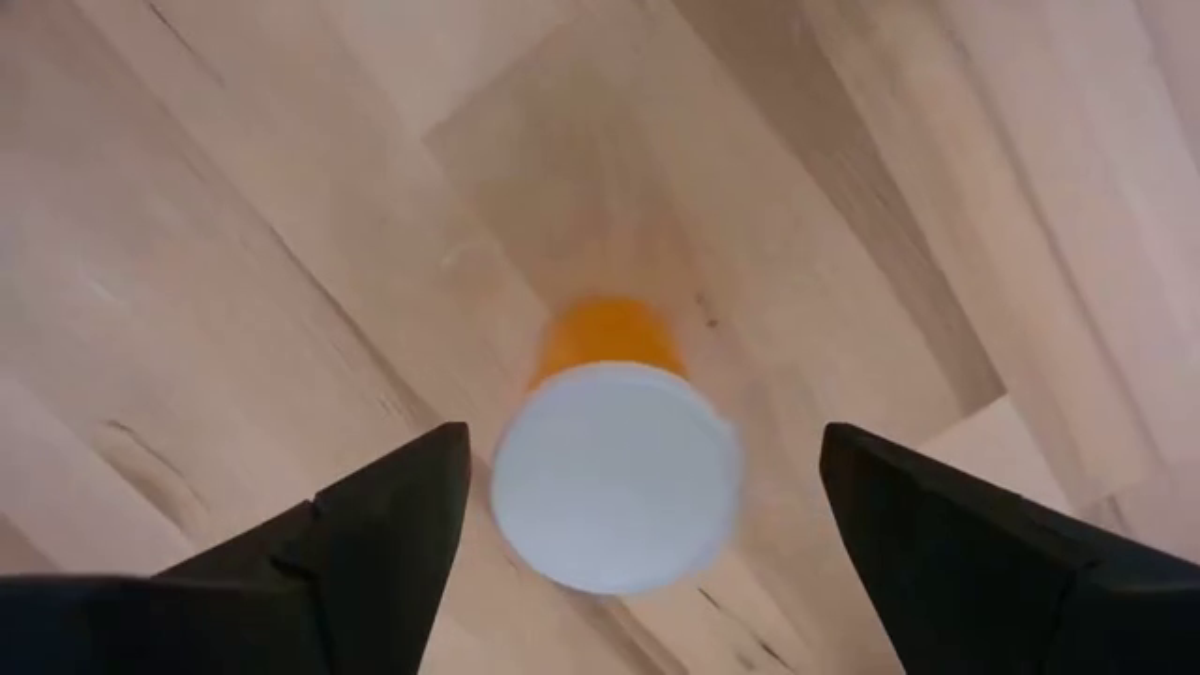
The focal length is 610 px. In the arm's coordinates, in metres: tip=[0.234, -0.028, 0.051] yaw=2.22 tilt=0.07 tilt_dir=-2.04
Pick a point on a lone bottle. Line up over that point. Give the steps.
Lone bottle: pixel (614, 460)
Going straight down, the gripper lands at: (655, 445)
Offset right in the picture ≈ -0.007 m
Offset up in the picture ≈ -0.002 m
Picture right, in the arm's axes = (cos(yaw), sin(yaw)) = (cos(2.22), sin(2.22)) = (-0.605, 0.797)
Picture up, in the arm's axes = (-sin(yaw), cos(yaw)) = (-0.797, -0.605)
Move = offset right · picture right + offset up · picture up = -0.007 · (-0.605, 0.797) + (-0.002) · (-0.797, -0.605) = (0.006, -0.004) m
Goal = tip + move = (0.234, -0.028) + (0.006, -0.004) = (0.240, -0.032) m
Length of the move = √(0.006² + (-0.004)²) = 0.007 m
Already lined up (within 0.02 m)? 0.007 < 0.02, so yes
